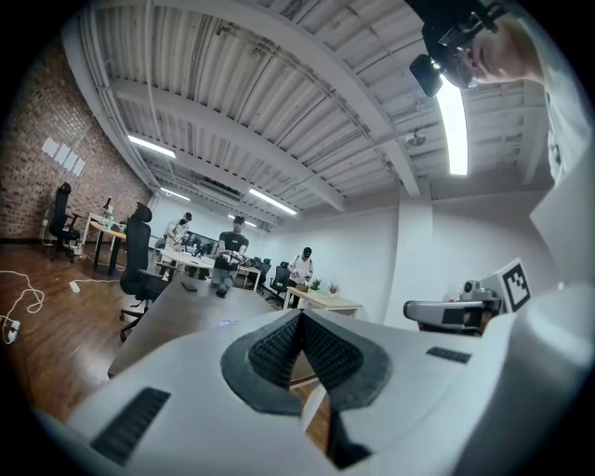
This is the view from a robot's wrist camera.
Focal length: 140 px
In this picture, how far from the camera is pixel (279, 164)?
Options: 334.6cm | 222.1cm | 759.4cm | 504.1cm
222.1cm
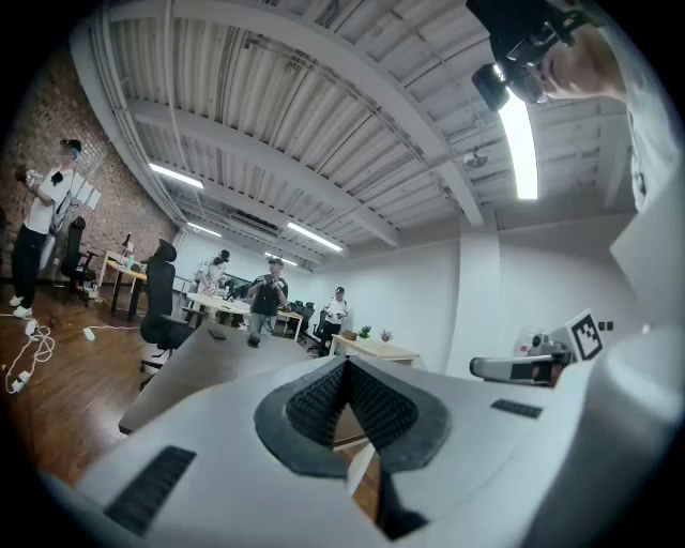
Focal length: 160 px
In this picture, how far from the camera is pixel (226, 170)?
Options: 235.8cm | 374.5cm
235.8cm
